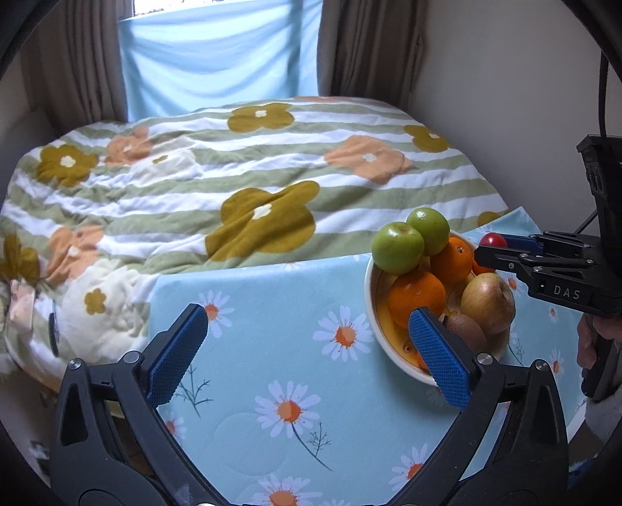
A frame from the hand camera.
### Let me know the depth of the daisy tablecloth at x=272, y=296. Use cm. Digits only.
25.4

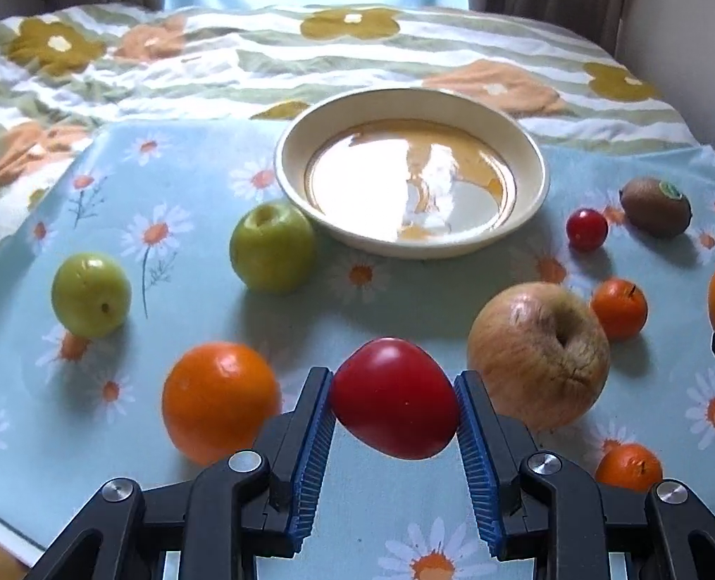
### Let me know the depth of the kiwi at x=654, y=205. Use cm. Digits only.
27.6

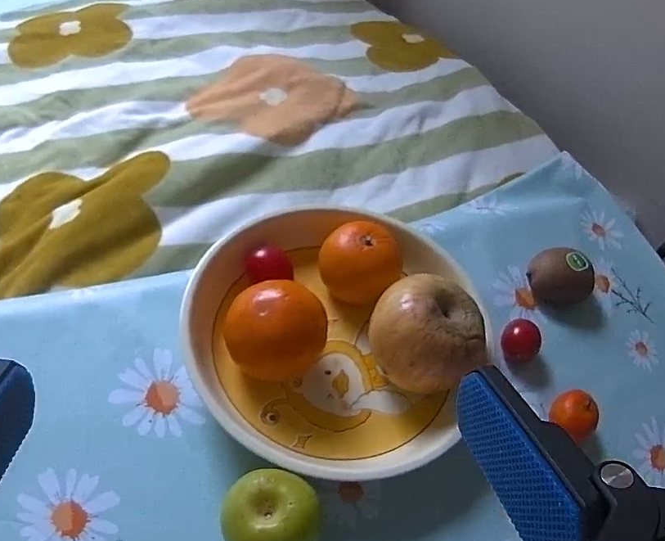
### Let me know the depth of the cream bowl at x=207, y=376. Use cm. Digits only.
28.1

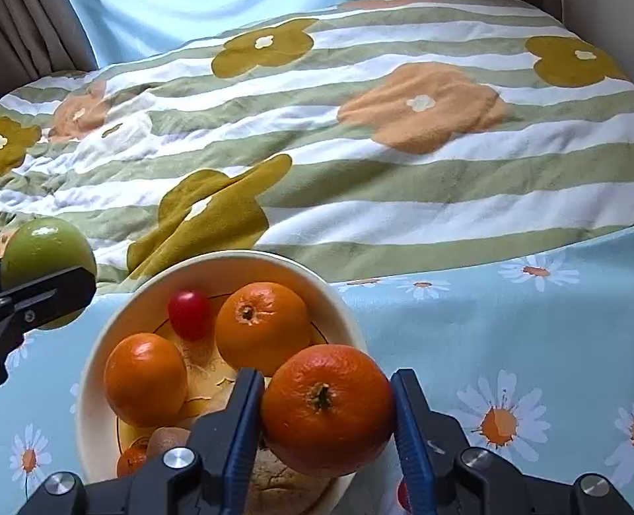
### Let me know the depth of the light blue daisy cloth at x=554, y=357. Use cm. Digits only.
21.5

